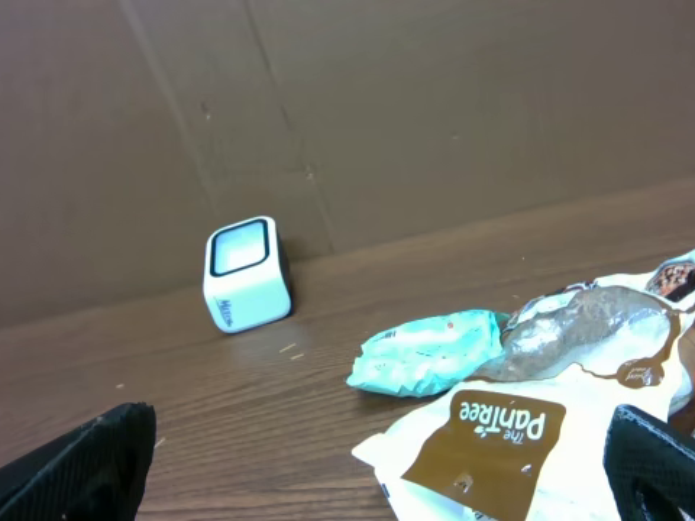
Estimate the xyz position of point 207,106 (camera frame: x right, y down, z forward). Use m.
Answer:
(-0.176, -0.195, 0.605)

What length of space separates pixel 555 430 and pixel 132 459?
20.1 centimetres

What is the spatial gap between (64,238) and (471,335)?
65.5 centimetres

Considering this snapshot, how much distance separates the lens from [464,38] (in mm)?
517

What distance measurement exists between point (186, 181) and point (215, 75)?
15.2 centimetres

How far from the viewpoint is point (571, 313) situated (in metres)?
0.32

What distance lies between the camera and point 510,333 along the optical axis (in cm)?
33.9

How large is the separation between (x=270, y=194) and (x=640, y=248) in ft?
1.47

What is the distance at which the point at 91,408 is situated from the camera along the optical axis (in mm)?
499

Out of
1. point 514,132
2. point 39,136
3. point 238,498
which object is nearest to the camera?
point 238,498

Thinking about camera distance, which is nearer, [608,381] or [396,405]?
[608,381]

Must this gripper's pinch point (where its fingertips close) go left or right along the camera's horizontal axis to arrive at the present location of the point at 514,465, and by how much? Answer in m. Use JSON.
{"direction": "right", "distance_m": 0.073}

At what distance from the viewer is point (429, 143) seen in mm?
577

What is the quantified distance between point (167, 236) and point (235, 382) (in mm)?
329

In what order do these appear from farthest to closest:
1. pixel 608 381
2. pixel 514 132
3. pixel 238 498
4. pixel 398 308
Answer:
pixel 514 132
pixel 398 308
pixel 238 498
pixel 608 381

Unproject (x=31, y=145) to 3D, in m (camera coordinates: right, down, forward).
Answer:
(-0.437, -0.160, 0.673)

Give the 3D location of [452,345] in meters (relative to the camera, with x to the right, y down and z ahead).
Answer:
(0.082, 0.066, 0.362)

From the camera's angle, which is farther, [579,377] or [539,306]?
[539,306]

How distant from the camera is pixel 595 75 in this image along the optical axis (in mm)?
511

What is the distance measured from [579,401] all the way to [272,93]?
0.49 m

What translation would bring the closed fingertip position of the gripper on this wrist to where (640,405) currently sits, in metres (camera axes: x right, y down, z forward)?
(0.146, 0.041, 0.138)

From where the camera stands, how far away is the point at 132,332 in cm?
63.6

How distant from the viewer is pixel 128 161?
0.66 m

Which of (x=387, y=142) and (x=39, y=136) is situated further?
(x=39, y=136)

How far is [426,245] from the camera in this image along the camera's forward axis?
0.59m

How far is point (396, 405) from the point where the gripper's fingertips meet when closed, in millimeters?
280

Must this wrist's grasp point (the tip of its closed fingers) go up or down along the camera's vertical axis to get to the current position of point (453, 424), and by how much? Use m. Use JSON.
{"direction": "down", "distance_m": 0.055}
